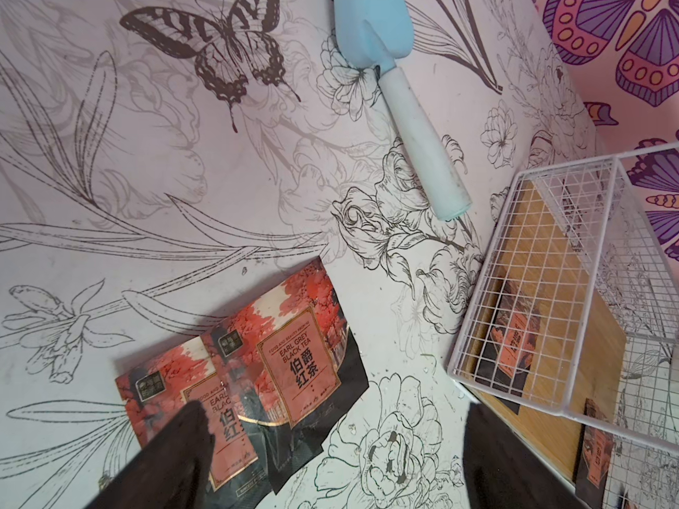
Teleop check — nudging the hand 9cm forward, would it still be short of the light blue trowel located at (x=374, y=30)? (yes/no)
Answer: yes
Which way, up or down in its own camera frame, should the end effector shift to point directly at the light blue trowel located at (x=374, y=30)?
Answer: up
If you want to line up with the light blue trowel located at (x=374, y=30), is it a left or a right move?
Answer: right
